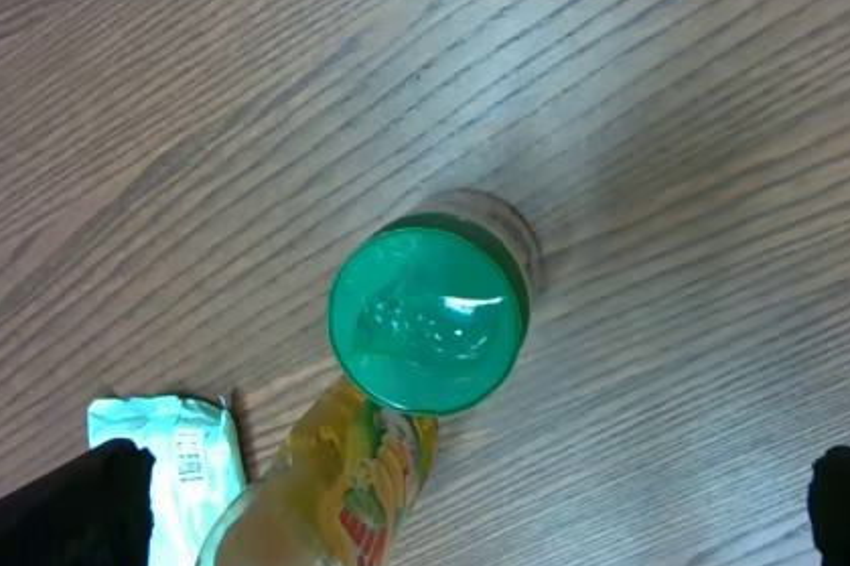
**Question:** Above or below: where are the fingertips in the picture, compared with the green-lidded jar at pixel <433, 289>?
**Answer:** In the picture, the fingertips are below the green-lidded jar at pixel <433, 289>.

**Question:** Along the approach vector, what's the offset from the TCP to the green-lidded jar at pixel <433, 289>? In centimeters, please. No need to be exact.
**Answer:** Around 11 centimeters forward.

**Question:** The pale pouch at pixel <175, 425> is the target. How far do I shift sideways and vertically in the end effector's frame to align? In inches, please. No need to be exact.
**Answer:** The alignment correction needed for the pale pouch at pixel <175, 425> in the end effector's frame is 6 inches to the left and 6 inches down.

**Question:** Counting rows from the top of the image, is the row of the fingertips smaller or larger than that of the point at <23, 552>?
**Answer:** The row number is smaller for the fingertips.

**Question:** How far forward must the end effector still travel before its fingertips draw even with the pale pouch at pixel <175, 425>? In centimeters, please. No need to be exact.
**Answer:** Roughly 17 centimeters ahead of the tips.

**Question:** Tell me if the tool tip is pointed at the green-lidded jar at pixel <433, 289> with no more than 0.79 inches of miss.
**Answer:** no

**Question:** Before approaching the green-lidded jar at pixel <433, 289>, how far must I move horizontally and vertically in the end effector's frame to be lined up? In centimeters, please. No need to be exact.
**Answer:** You'd move 2 centimeters to the left and 3 centimeters down.

